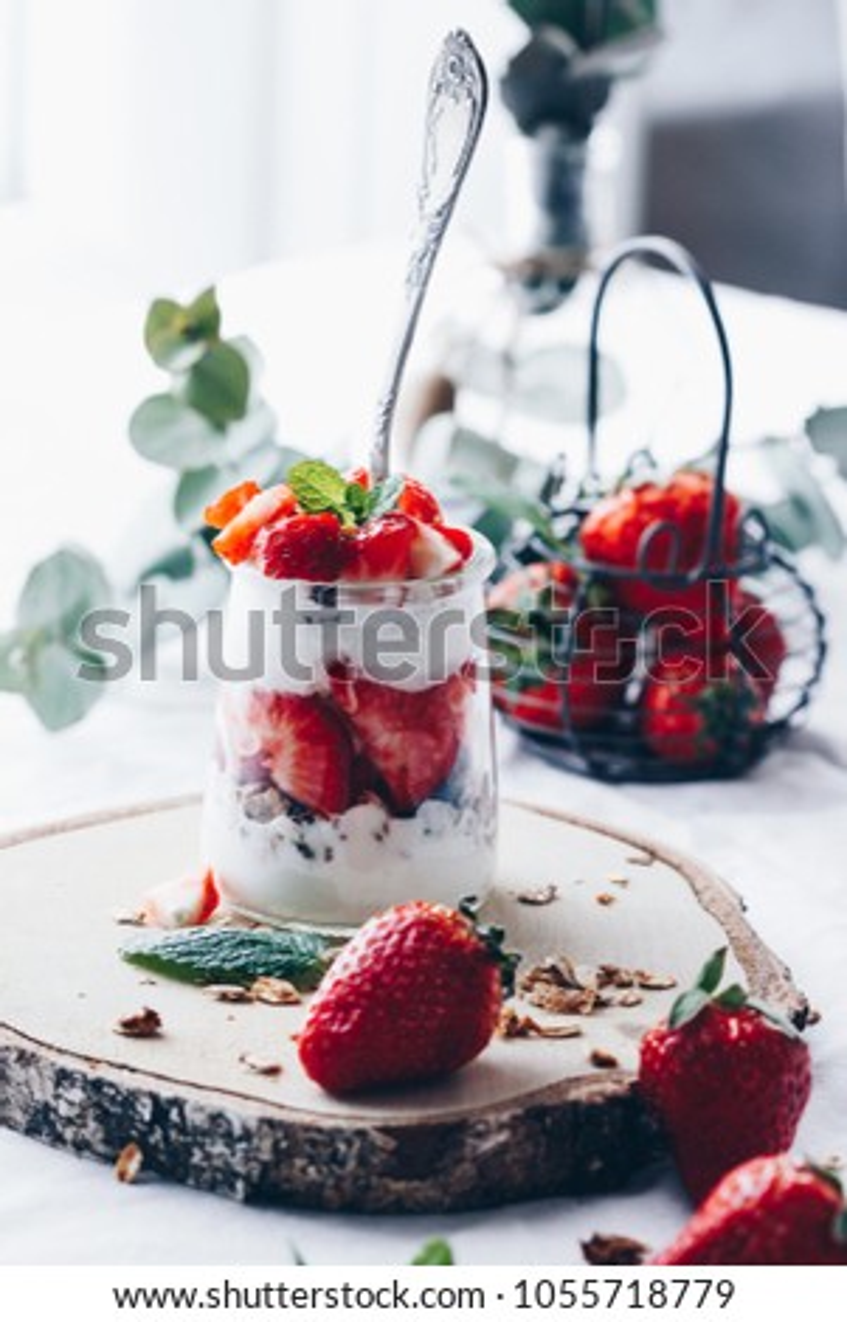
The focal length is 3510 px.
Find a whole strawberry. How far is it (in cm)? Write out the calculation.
Pixel: (724, 1078)
Endpoints: (721, 952), (724, 1174)
Size in the image = √((724 - 721)² + (1174 - 952)²) = 222 px
True size ≈ 4.9 cm
Depth = focal length × true size / size in the image = 3510 × 4.9 / 222 = 77.5 cm
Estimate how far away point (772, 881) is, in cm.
96.8
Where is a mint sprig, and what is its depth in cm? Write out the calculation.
Pixel: (341, 493)
Endpoints: (288, 482), (395, 504)
Size in the image = √((395 - 288)² + (504 - 482)²) = 109 px
True size ≈ 2.6 cm
Depth = focal length × true size / size in the image = 3510 × 2.6 / 109 = 83.7 cm
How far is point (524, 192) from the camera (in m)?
1.285
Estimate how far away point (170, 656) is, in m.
1.132
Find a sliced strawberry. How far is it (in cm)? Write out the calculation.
Pixel: (406, 729)
Endpoints: (341, 665), (448, 774)
Size in the image = √((448 - 341)² + (774 - 665)²) = 153 px
True size ≈ 3.7 cm
Depth = focal length × true size / size in the image = 3510 × 3.7 / 153 = 84.9 cm
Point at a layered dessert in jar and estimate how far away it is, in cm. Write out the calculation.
Pixel: (350, 704)
Endpoints: (339, 473), (350, 923)
Size in the image = √((350 - 339)² + (923 - 473)²) = 450 px
True size ≈ 10.8 cm
Depth = focal length × true size / size in the image = 3510 × 10.8 / 450 = 84.2 cm
